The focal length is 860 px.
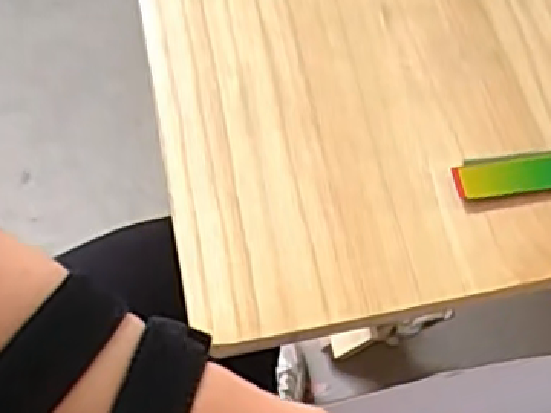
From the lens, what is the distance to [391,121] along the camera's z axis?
0.486m

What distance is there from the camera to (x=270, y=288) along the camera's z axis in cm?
44.7

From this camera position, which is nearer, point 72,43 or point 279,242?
point 279,242

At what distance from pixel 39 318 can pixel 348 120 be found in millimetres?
281

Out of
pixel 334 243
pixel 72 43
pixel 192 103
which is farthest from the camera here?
pixel 72 43

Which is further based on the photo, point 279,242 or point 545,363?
point 279,242

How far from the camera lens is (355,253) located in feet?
1.485

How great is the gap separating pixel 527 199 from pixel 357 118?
10.6cm

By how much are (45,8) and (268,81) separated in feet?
2.812

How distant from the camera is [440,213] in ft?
1.515

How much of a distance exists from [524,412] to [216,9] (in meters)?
0.296

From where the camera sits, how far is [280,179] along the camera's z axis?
479mm

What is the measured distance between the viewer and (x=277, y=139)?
1.614 feet

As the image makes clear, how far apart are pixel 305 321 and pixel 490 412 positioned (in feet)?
0.335

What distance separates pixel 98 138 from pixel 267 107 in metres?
0.869

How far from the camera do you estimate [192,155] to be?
0.491 metres

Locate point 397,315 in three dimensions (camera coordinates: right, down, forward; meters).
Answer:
(0.063, 0.056, 0.438)

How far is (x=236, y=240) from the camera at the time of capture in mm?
459

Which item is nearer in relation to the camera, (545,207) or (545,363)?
(545,363)

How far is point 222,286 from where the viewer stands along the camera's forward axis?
0.441m

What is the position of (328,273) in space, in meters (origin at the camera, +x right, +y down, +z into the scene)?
(0.028, 0.035, 0.449)

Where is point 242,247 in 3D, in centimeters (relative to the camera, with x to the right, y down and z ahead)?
(-1.7, 2.1, 45.8)

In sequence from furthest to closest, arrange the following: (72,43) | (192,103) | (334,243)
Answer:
1. (72,43)
2. (192,103)
3. (334,243)
